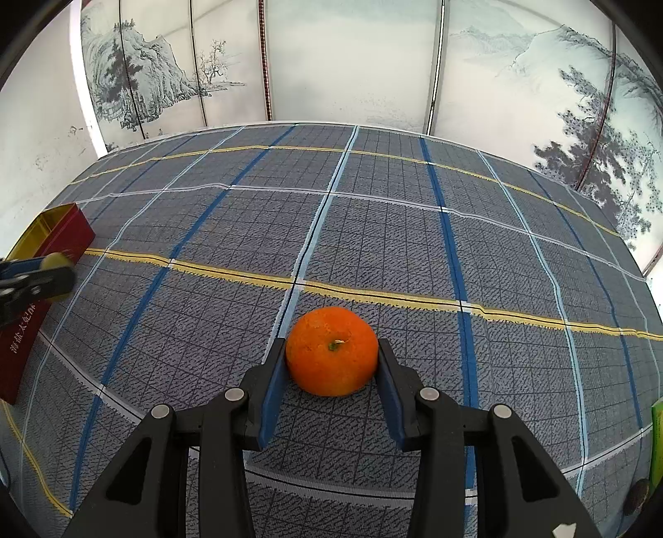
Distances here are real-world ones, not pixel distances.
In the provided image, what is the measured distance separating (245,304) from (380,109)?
702 mm

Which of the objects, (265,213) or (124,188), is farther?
(124,188)

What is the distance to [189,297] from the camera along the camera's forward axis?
0.488 feet

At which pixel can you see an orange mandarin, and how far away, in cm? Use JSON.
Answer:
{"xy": [332, 351], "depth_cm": 9.6}

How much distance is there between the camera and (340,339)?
9.9cm

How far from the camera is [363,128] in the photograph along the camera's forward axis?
0.36 metres

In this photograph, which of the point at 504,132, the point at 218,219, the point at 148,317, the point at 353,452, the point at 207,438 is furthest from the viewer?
the point at 504,132

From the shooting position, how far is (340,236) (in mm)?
183

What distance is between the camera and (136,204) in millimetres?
233

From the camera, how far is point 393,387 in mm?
82

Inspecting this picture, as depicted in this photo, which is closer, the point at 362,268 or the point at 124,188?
the point at 362,268

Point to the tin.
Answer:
(49, 236)

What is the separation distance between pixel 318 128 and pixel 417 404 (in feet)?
1.31

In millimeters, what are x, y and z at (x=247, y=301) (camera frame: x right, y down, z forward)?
(-49, 13, 147)

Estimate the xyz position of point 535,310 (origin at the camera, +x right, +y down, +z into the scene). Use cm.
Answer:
(14.9, 2.1, 13.8)

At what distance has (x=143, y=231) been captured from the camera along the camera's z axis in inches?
7.75

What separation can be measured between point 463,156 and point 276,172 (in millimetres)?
268

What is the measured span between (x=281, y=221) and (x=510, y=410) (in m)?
0.19

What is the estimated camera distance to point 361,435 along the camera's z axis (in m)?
0.10
